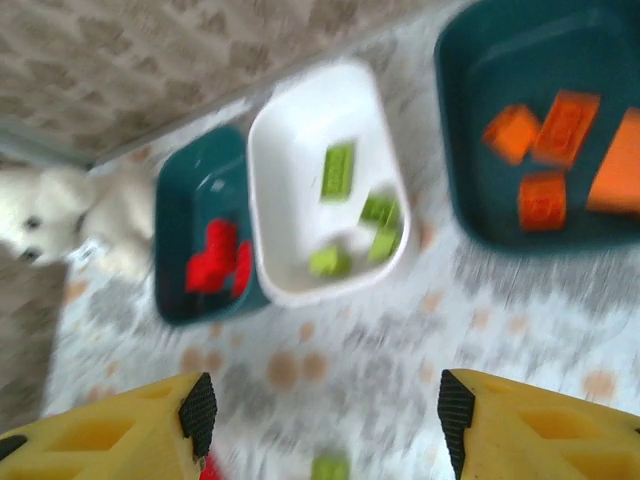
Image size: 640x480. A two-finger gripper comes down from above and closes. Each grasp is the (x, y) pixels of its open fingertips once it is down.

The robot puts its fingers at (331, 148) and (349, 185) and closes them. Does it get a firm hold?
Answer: No

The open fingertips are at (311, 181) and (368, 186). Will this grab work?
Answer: Yes

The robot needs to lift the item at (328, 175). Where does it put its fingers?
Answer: [[320, 174], [362, 169]]

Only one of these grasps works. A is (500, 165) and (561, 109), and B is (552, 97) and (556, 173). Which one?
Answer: B

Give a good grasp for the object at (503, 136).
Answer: [[508, 167], [582, 90]]

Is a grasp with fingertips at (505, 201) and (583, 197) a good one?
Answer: Yes

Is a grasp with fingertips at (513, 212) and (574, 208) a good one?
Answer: Yes

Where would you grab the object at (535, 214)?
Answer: [[508, 202], [581, 198]]

